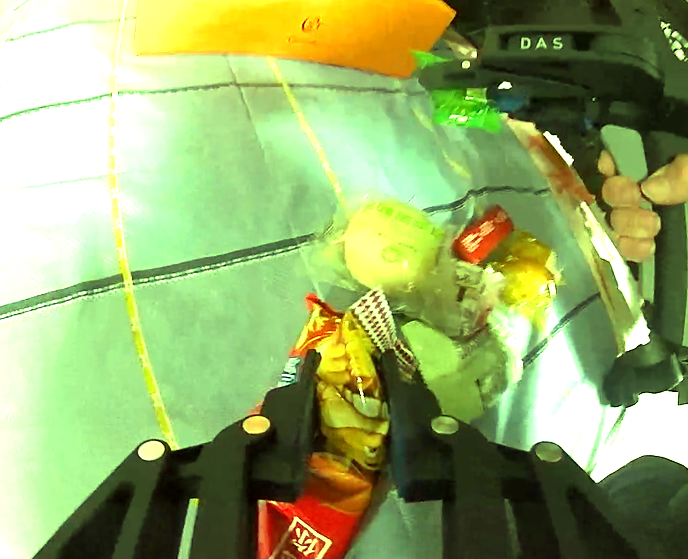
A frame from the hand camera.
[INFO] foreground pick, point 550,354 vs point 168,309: point 168,309
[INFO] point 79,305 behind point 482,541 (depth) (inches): 4.1
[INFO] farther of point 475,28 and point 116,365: point 475,28
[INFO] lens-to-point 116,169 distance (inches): 7.2
